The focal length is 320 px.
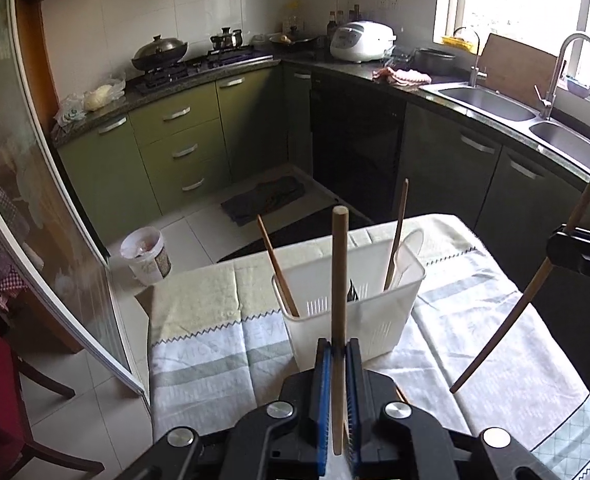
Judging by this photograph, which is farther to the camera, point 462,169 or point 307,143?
point 307,143

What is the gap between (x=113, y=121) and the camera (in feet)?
4.182

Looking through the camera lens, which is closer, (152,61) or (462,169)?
(462,169)

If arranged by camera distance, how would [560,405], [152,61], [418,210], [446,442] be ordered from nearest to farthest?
[446,442] → [560,405] → [418,210] → [152,61]

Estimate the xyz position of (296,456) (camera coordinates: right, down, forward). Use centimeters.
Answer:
(-0.1, 5.1, 6.2)

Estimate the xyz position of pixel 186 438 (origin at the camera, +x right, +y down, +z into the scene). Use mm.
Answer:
(-28, 47, 63)

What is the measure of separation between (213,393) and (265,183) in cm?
170.3

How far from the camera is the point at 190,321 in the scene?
45.8 cm

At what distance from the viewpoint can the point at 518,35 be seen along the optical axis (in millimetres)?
979

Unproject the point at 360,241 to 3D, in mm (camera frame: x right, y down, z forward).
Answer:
(116, 3, 553)

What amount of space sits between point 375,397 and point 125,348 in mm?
1394

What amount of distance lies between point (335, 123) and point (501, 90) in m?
0.801

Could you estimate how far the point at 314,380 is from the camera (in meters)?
0.090

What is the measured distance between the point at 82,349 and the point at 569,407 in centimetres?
174.9

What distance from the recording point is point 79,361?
1.175 meters

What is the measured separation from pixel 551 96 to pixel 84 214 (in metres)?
2.207

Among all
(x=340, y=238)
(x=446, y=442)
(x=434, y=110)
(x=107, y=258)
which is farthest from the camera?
(x=107, y=258)

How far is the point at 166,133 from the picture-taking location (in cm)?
148.7

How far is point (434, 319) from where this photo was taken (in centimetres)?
41.9

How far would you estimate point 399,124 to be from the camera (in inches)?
43.70

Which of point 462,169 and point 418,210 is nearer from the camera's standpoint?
point 462,169

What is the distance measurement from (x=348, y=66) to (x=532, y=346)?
1374 millimetres

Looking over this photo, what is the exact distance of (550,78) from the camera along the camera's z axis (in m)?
0.844
